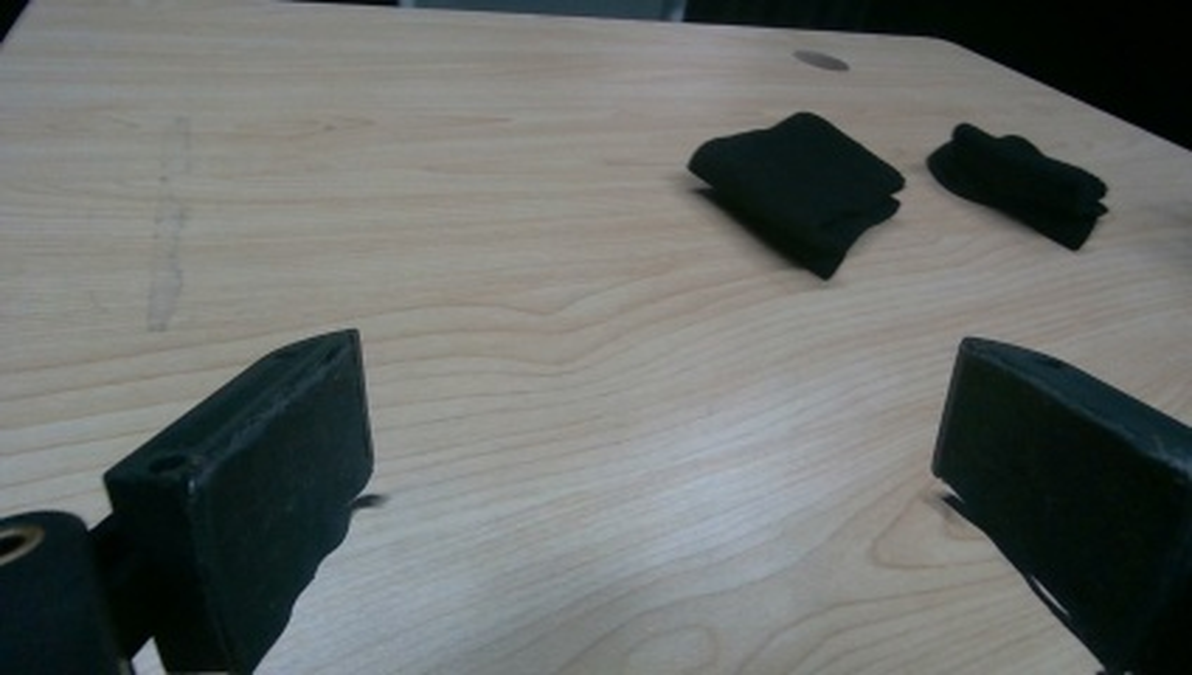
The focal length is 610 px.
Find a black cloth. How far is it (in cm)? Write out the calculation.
Location: (805, 187)
Edges: (735, 135), (861, 230)
Apparent span = sqrt((861 - 735)**2 + (230 - 135)**2) = 158 px
Physical span ~ 7.6 cm
Distance from the camera = focal length * physical span / apparent span = 610 * 7.6 / 158 = 29.3 cm
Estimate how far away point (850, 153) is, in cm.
31.2
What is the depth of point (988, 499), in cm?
8.2
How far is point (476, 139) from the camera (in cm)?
31.4
